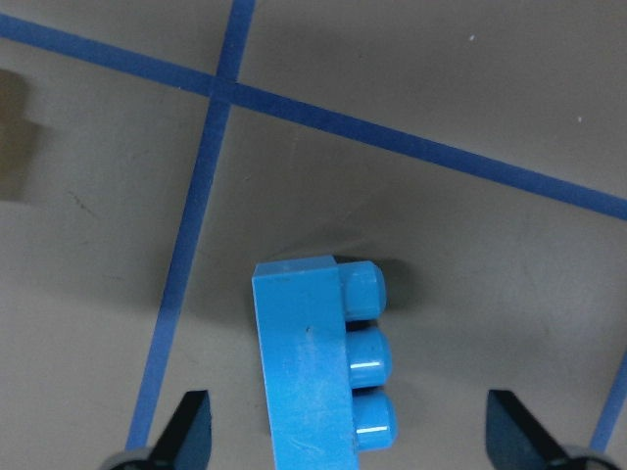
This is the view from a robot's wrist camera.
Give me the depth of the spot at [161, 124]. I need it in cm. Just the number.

20.7

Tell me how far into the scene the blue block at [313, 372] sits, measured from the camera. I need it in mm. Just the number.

197

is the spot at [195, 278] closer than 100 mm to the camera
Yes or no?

no

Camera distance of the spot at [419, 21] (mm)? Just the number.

206

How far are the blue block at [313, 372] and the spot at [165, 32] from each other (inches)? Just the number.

6.4

